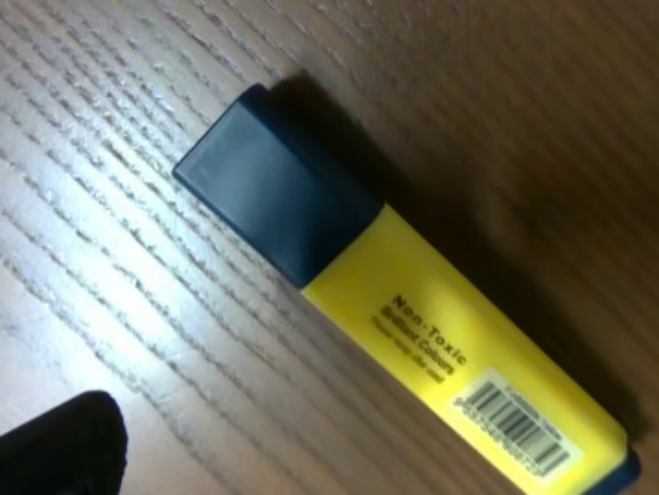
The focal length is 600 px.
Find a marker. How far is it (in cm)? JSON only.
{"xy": [328, 232], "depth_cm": 11.3}
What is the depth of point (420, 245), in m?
0.118
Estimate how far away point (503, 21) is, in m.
0.119
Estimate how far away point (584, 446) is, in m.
0.126
